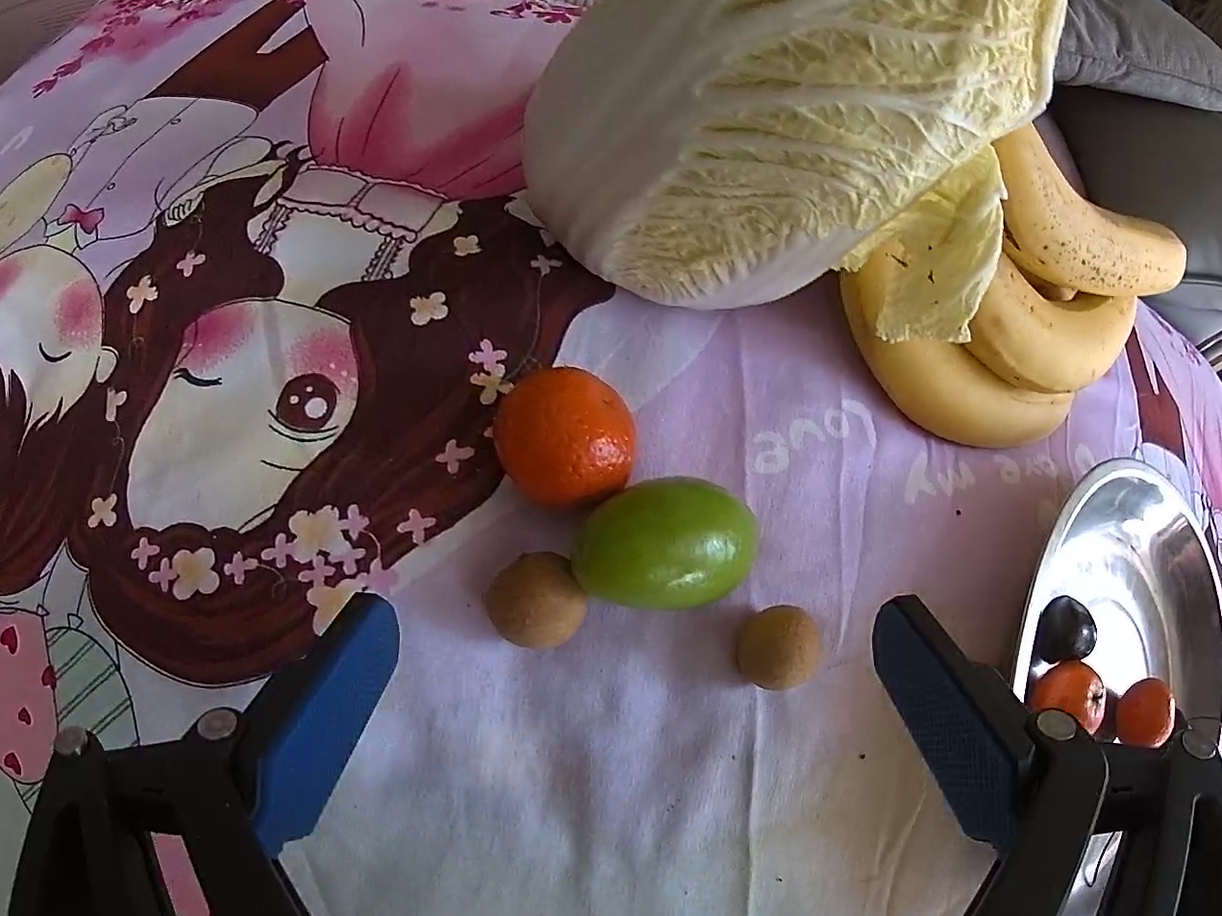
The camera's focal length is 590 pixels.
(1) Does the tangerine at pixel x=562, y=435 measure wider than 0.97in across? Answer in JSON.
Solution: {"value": true}
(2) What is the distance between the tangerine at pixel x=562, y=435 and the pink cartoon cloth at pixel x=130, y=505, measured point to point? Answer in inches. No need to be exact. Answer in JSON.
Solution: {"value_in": 6}
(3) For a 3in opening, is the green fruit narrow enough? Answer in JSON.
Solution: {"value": true}
